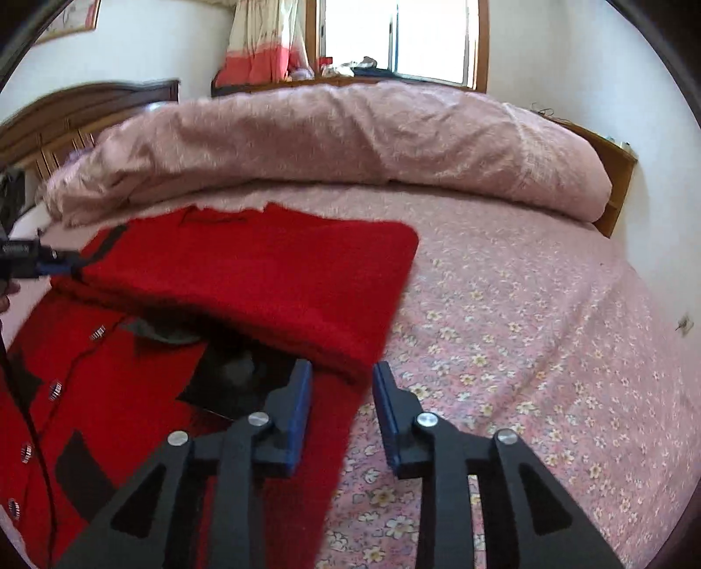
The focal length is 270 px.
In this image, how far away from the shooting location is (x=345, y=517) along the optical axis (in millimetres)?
92

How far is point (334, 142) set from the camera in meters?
0.332

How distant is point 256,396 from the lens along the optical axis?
0.433ft

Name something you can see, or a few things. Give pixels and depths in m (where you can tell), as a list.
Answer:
- wooden headboard (66,118)
- cardigan (263,272): 0.191 m
- rolled pink duvet (351,140): 0.329 m

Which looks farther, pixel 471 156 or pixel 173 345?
pixel 471 156

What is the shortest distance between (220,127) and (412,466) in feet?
1.464

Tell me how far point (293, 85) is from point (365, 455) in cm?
232.7

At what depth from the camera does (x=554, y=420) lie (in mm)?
115

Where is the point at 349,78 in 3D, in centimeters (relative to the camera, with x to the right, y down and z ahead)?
(7.8, -165.4, 150.9)

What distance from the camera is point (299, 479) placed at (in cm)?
10.2

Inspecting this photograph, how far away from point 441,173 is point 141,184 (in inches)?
20.36

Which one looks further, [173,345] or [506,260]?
[506,260]

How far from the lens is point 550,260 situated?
0.812 feet

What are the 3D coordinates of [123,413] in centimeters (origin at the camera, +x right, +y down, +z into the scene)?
(-13.4, 7.1, 11.5)

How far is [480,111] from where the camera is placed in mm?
343

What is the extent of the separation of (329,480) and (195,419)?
0.260ft

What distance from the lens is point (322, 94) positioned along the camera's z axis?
32.4 centimetres

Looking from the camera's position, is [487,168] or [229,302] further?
[487,168]
